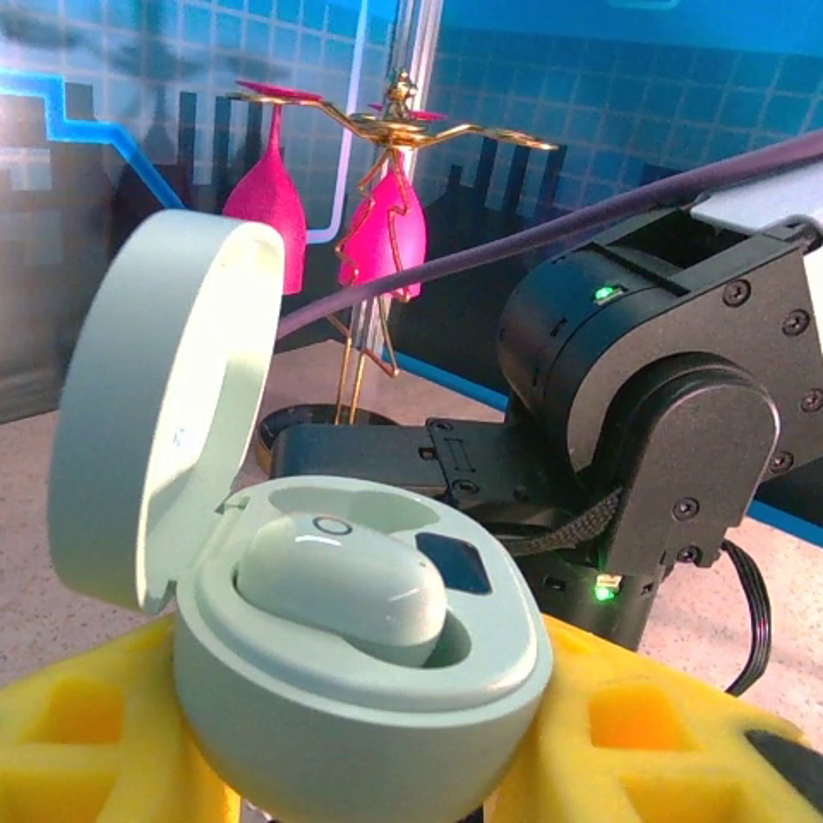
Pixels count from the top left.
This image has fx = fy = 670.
The seated earbud, length end to end? Roughly is fine.
=> It comes to about 20 millimetres.
For this image, determine the depth of the seated earbud. Roughly is fine.
=> The depth is 62 millimetres.
What's the depth of the charging case in this frame? Roughly is fine.
=> Roughly 53 millimetres from the viewpoint.
